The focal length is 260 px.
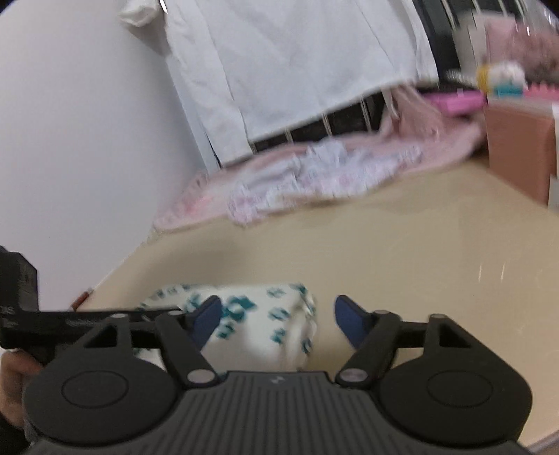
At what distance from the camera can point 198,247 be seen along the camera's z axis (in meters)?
0.531

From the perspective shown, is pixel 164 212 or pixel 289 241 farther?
pixel 164 212

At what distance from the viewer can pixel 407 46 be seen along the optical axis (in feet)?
1.582

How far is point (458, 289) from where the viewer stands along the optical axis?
0.635 feet

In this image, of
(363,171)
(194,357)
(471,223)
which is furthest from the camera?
(363,171)

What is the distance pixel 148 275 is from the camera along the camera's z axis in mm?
512

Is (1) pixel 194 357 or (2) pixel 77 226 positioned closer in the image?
(1) pixel 194 357

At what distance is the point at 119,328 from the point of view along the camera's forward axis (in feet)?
0.237

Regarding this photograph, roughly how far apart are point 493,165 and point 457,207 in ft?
0.502

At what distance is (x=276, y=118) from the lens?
0.735 metres

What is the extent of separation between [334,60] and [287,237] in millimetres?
527

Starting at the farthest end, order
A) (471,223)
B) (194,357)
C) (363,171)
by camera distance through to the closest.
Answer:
(363,171)
(471,223)
(194,357)

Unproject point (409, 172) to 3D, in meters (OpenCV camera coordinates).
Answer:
(0.246, -0.127, 0.446)

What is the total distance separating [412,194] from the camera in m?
0.372

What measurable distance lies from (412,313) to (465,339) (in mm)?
148

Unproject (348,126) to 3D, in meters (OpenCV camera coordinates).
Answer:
(0.213, -0.353, 0.756)

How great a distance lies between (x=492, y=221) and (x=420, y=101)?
1.442ft

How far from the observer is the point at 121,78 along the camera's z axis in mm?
605

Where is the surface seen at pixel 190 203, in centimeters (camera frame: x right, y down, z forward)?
(-27.7, -10.6, 76.3)

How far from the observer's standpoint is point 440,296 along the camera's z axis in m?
0.197

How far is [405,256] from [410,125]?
50.0cm

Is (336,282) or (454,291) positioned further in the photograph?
(336,282)

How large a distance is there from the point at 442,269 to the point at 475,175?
246 mm
